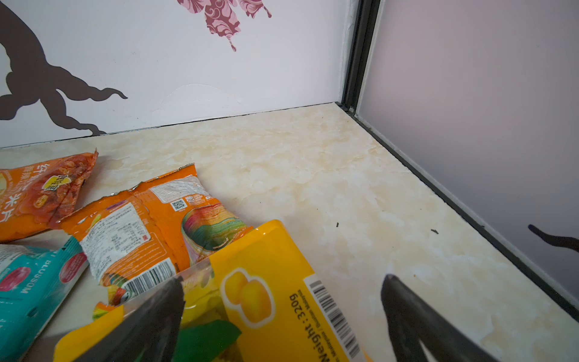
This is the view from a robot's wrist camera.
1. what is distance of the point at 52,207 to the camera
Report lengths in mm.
229 millimetres.
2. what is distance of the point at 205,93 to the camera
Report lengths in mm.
438 millimetres.
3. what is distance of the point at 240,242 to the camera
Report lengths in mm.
139 millimetres.
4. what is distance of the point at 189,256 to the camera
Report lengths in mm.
162 millimetres.
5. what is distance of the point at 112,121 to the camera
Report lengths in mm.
418 millimetres.
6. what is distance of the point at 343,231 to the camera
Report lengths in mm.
222 millimetres.
